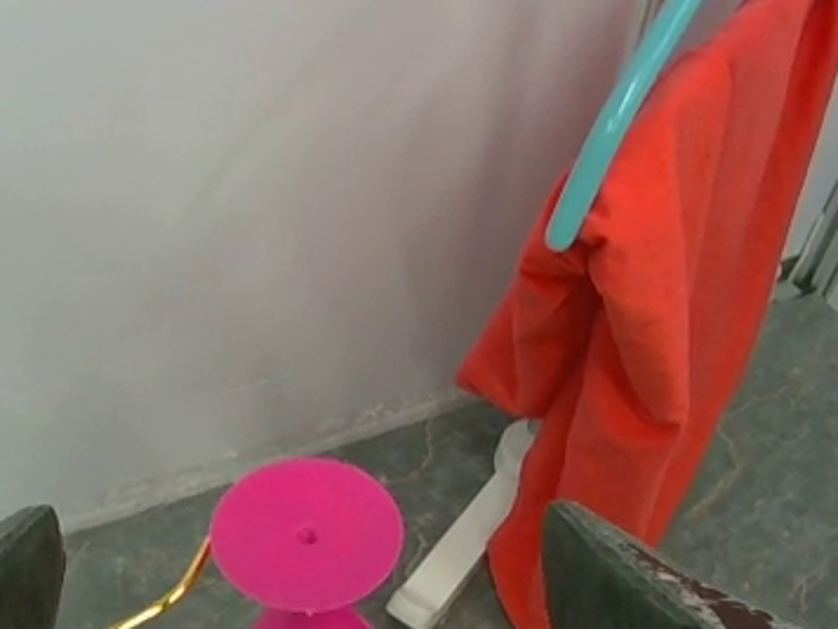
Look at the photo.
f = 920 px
Fingertips to the red cloth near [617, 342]: how far, in meters? Number only.

0.283

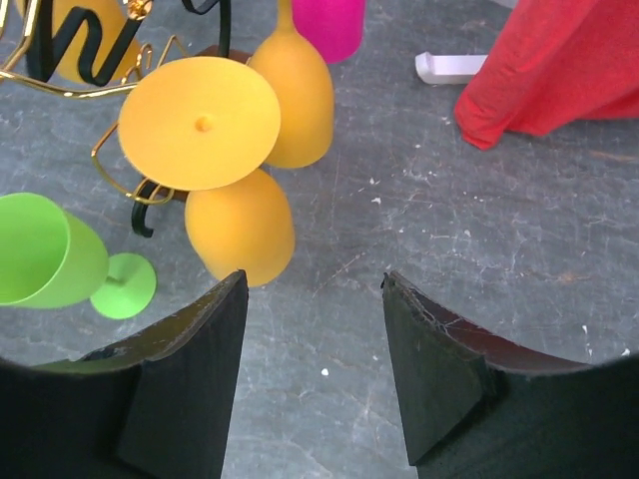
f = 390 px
Fingertips to the red cloth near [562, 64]: how far, in meters? Number only.

0.371

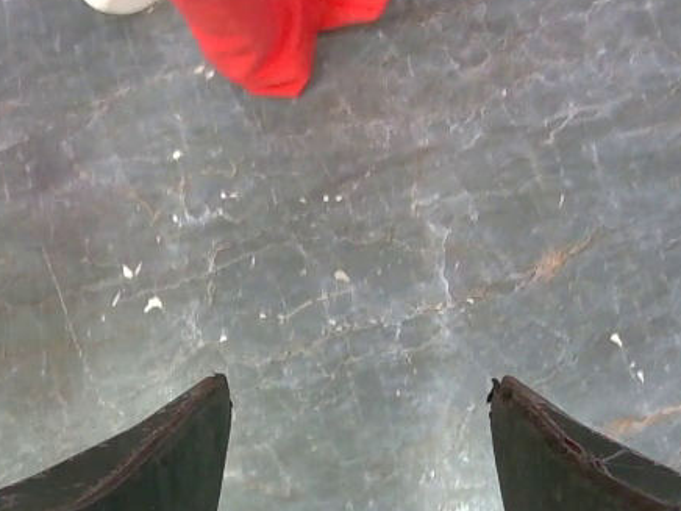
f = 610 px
Fingertips to the red cloth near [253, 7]: how far, in meters? Number only.

0.210

